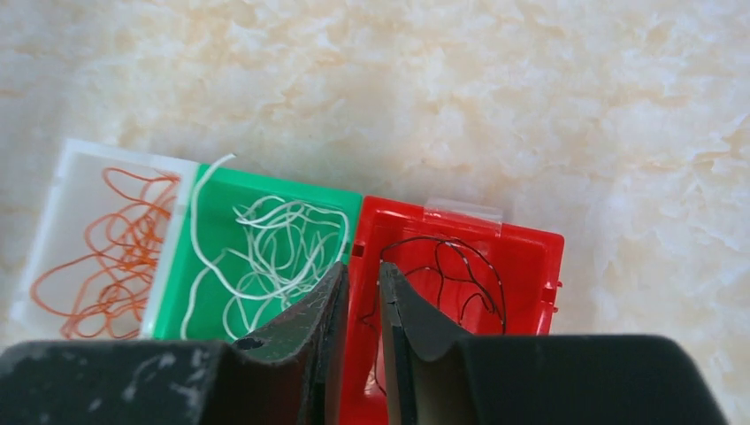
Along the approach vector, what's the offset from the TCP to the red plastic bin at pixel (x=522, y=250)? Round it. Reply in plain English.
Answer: The approach-axis offset between the TCP and the red plastic bin at pixel (x=522, y=250) is 0.05 m.
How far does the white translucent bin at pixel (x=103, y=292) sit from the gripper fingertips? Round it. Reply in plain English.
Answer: From the end effector fingertips to the white translucent bin at pixel (x=103, y=292) it is 0.29 m.
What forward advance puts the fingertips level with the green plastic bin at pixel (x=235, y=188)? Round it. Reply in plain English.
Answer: Projected onto the approach axis, the distance from the fingertips to the green plastic bin at pixel (x=235, y=188) comes to 0.10 m.
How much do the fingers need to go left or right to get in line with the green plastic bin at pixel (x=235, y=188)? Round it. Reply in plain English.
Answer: The sideways correction needed to align the end effector with the green plastic bin at pixel (x=235, y=188) is 0.09 m to the left.
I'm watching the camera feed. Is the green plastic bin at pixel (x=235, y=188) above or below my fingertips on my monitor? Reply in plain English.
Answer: The green plastic bin at pixel (x=235, y=188) appears above the fingertips in the camera image.
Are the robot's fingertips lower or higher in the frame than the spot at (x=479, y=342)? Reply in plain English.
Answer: The robot's fingertips are higher in the frame.
